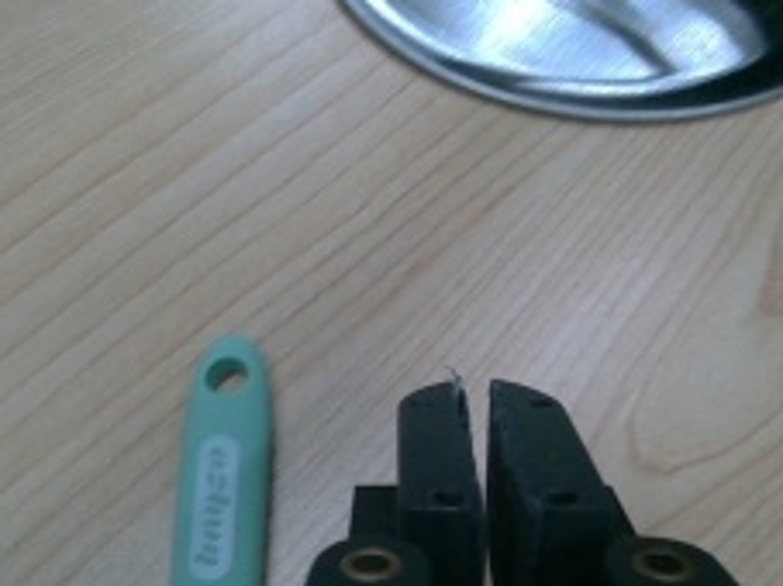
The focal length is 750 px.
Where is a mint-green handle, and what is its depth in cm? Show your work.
Position in the image: (225, 508)
Edge pixels: (176, 506), (268, 513)
Size in pixels = sqrt((268 - 176)^2 + (513 - 506)^2) = 92 px
True size: about 1.6 cm
Depth = focal length * true size / size in pixels = 750 * 1.6 / 92 = 13.0 cm
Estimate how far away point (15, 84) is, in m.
0.171
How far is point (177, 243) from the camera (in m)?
0.153
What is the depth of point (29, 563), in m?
0.126
